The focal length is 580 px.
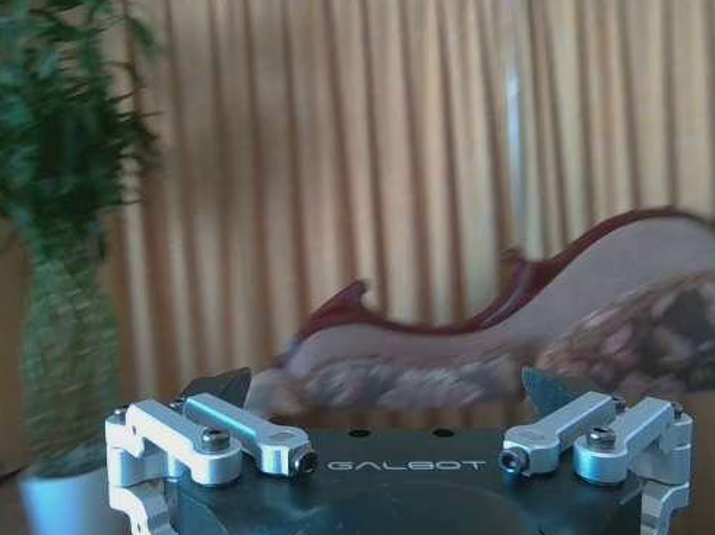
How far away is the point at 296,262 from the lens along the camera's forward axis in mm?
2653

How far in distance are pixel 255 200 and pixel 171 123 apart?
52.0 centimetres

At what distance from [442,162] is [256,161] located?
0.84 meters

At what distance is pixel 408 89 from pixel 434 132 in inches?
8.81

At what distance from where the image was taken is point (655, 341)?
1.76 m

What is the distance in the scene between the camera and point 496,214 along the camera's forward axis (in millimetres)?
2557

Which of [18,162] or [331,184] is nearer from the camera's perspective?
[18,162]

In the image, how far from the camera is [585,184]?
2587mm

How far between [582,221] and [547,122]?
475mm

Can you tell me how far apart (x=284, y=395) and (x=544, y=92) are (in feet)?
5.75

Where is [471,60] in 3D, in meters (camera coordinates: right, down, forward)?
(0.507, -0.920, 2.520)

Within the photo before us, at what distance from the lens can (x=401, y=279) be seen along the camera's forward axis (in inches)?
102.69

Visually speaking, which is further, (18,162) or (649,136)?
(649,136)

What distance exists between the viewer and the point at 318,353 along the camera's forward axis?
2.01 m

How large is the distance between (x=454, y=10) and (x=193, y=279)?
5.553ft

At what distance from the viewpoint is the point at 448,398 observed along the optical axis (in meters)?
1.81

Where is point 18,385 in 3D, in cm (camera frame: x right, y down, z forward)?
(-155.3, 53.9, 264.5)

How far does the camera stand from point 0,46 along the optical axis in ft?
6.05

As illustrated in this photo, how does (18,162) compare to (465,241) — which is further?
(465,241)

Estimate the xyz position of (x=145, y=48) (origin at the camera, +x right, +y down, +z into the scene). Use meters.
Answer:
(-0.823, -0.849, 2.197)

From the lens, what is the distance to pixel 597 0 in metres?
2.51
